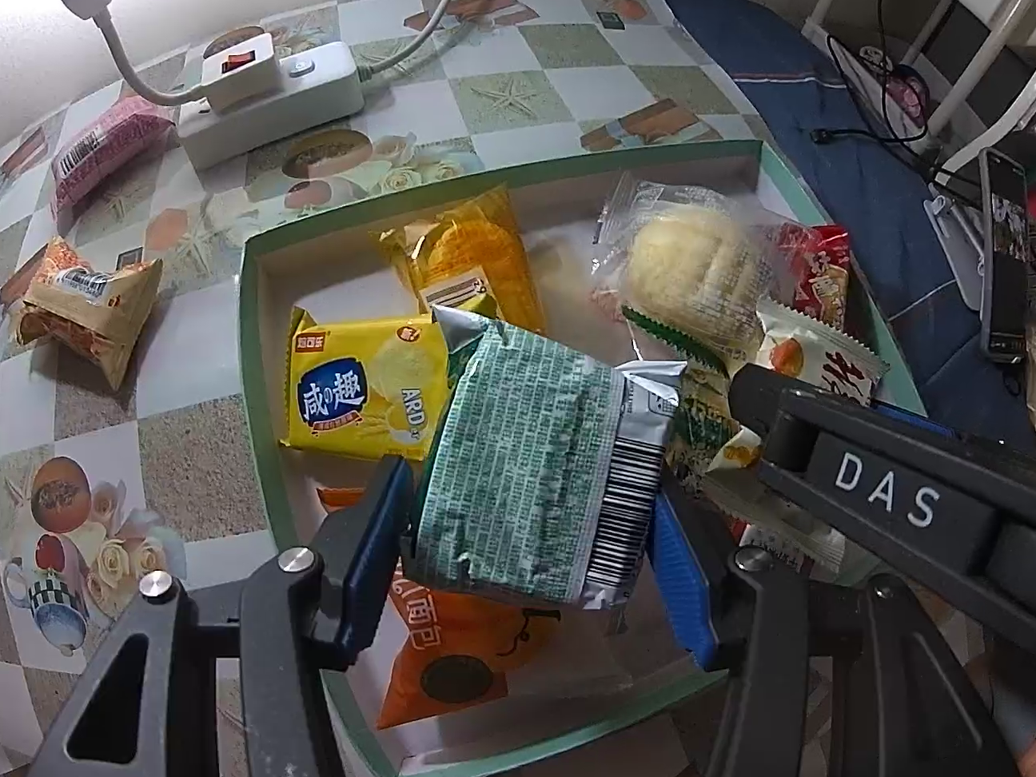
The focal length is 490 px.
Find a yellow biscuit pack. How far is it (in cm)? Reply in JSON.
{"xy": [368, 388], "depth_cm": 15.9}
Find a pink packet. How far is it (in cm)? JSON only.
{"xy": [137, 125], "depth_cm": 22.2}
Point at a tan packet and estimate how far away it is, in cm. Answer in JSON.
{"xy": [97, 312], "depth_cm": 16.5}
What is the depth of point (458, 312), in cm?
12.0
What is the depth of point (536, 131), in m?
0.271
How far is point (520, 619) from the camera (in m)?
0.127
